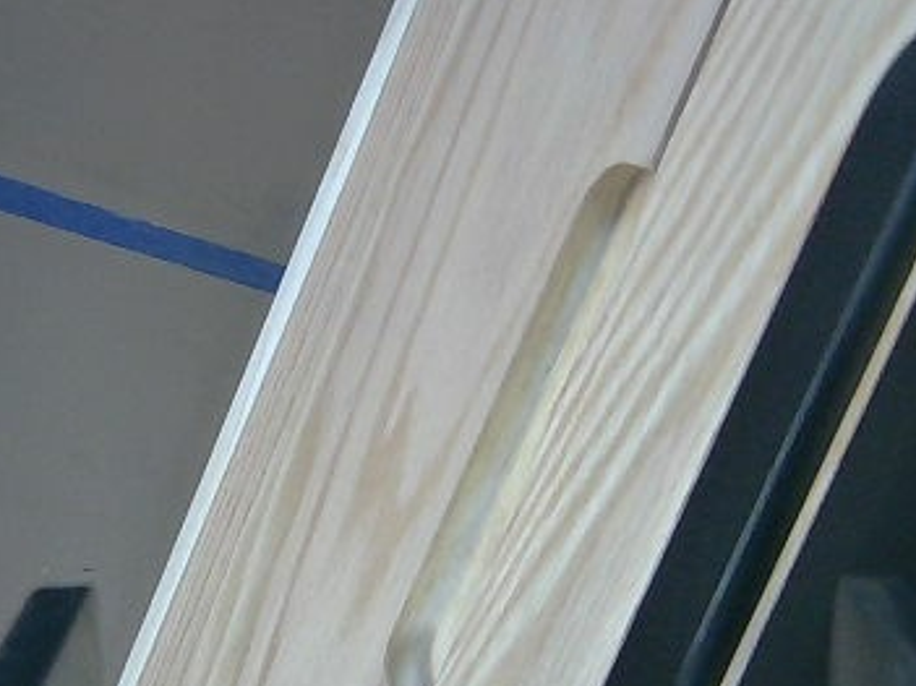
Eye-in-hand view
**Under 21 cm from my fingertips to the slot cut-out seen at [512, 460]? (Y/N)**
Y

